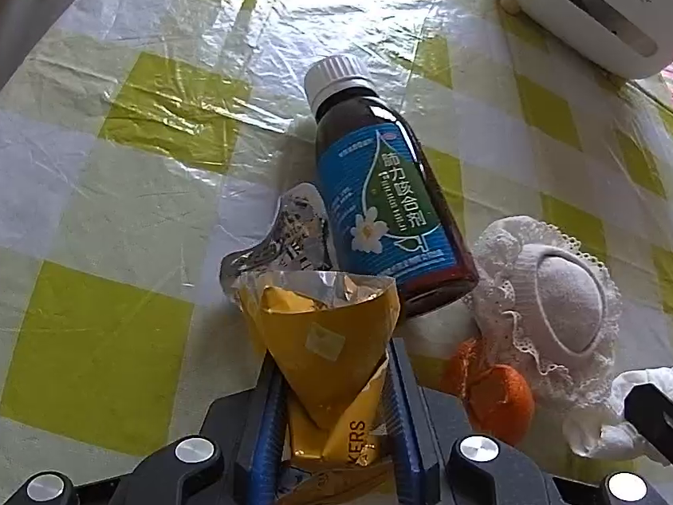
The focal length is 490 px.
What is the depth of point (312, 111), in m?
0.206
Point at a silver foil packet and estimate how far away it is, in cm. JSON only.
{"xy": [282, 234], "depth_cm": 17.4}
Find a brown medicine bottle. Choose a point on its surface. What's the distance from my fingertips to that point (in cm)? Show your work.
Where the fingertips would meet: pixel (330, 367), depth: about 13.1 cm
Brown medicine bottle: pixel (382, 195), depth: about 16.9 cm
Ahead = object depth - fingertip depth = 16.9 - 13.1 = 3.8 cm
Right of the fingertips: about 1.8 cm
Down from the fingertips: about -5.0 cm
Straight-line distance = sqrt(ahead^2 + right^2 + down^2) = sqrt(3.8^2 + 1.8^2 + (-5.0)^2) = 6.5 cm
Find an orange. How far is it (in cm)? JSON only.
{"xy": [493, 394], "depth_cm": 15.2}
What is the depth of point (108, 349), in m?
0.146
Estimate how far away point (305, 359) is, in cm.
9.6
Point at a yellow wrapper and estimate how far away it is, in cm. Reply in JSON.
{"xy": [326, 354], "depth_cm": 9.5}
